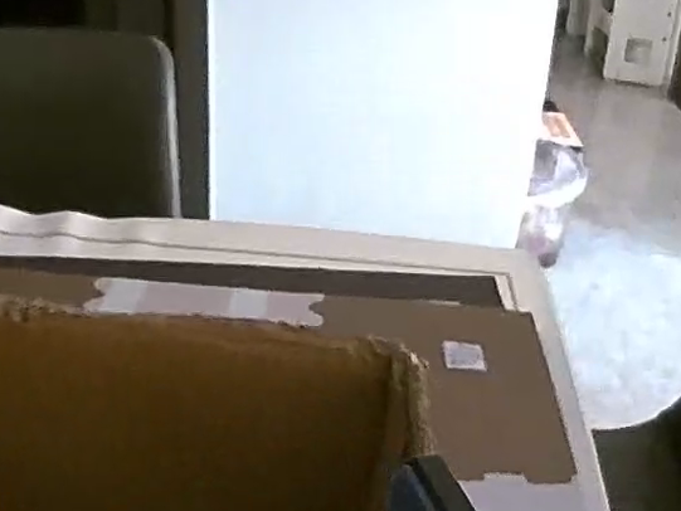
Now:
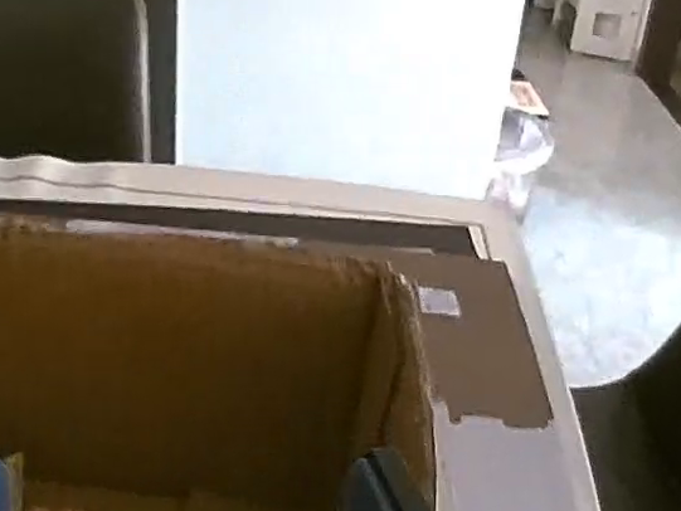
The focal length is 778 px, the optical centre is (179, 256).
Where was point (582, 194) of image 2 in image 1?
[616, 225]
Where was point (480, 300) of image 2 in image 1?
[505, 352]
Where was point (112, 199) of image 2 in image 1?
[142, 255]
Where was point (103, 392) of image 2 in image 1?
[125, 461]
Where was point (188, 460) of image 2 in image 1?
out of view
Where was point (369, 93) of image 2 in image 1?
[401, 131]
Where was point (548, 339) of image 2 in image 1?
[572, 390]
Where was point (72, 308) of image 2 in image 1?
[92, 384]
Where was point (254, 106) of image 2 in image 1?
[287, 146]
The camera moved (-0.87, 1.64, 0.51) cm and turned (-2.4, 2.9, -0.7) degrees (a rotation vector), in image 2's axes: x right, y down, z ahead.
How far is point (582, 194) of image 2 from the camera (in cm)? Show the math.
Same point in image 1: (616, 225)
Lens distortion: too large to triangulate
Depth ≈ 205.8 cm
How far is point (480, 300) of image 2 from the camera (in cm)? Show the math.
Same point in image 1: (505, 352)
Lens distortion: too large to triangulate
Depth ≈ 48.7 cm
